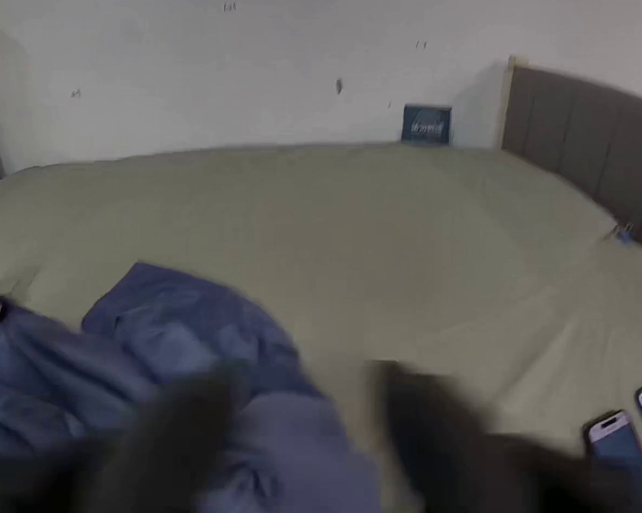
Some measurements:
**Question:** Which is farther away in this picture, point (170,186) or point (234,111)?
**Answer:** point (234,111)

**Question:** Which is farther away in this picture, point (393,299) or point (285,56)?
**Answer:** point (285,56)

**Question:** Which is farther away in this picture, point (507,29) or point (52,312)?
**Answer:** point (507,29)

